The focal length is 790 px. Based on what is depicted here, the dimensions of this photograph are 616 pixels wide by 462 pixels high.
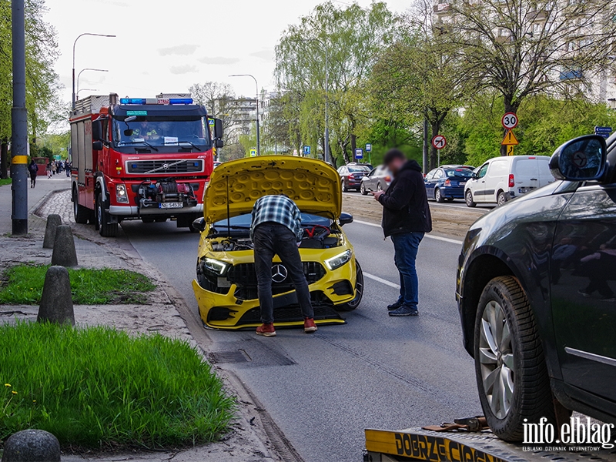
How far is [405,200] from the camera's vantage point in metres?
8.69

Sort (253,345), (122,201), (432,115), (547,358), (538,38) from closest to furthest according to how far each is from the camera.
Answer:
(547,358) → (253,345) → (122,201) → (538,38) → (432,115)

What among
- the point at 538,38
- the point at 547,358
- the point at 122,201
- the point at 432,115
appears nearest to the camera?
the point at 547,358

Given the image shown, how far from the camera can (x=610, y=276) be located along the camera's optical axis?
2858mm

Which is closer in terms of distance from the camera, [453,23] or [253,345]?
[253,345]

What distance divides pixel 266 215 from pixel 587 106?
32.1 metres

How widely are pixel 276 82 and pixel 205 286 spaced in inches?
2744

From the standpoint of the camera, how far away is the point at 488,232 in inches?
160

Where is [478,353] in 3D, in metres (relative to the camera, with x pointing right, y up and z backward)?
(0.87, -0.63, -4.08)

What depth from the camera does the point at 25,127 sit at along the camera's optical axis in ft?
56.6

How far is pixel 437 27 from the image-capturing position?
3896cm

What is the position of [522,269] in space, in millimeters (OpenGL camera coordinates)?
(956, -170, -3553)

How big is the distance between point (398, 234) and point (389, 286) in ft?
7.64

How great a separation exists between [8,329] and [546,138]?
1831 inches

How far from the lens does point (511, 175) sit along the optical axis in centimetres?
2692

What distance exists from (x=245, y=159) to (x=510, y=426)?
5.60 meters

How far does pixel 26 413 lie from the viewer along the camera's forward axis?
4.58 metres

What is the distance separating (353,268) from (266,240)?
1410 mm

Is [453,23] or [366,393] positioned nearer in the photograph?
[366,393]

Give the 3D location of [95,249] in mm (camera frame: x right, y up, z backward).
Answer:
(-4175, -356, -15581)

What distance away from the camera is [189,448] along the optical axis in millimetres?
4472

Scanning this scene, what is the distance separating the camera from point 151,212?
59.6ft

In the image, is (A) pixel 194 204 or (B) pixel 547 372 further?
(A) pixel 194 204
